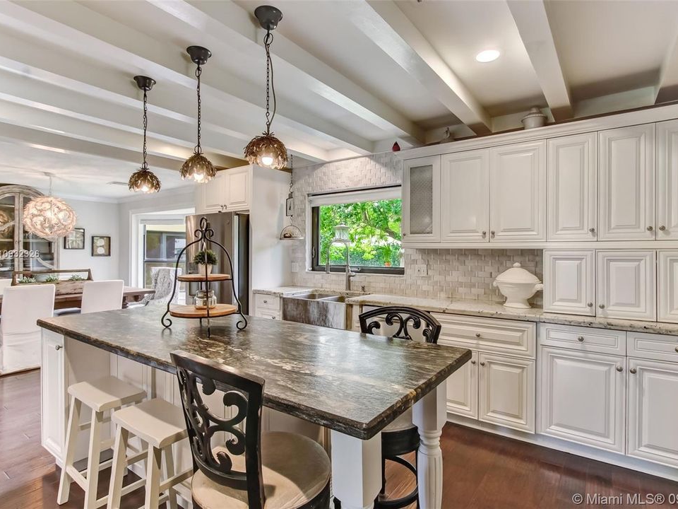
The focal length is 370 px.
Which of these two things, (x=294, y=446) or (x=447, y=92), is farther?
(x=447, y=92)

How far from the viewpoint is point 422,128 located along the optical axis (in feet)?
11.4

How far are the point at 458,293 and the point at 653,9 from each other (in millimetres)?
2202

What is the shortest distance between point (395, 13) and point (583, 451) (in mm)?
2832

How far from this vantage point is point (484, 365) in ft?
8.66

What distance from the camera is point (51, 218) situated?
5091mm

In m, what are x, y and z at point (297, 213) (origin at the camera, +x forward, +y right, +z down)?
(4.39, -0.49, -0.50)

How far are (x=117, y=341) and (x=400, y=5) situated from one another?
6.71ft

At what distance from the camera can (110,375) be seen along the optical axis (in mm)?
2218

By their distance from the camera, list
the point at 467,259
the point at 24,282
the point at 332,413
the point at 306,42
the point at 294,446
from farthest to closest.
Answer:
the point at 24,282 → the point at 467,259 → the point at 306,42 → the point at 294,446 → the point at 332,413

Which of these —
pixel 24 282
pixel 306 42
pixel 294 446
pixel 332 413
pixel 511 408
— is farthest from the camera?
pixel 24 282

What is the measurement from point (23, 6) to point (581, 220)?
3.19 metres

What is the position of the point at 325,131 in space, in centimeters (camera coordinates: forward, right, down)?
(312, -12, -105)

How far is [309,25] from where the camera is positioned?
1865 millimetres

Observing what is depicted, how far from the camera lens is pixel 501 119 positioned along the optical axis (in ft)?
10.2

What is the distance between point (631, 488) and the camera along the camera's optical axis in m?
2.06

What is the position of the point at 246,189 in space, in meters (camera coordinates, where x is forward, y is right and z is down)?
(4.04, -1.01, -0.72)

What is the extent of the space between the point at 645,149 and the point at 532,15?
133cm

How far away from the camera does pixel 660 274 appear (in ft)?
7.15

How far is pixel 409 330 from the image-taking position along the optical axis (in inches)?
87.9

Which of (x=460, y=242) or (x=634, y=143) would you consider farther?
(x=460, y=242)

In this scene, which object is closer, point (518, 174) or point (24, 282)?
point (518, 174)

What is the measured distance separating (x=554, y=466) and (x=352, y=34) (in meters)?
2.83
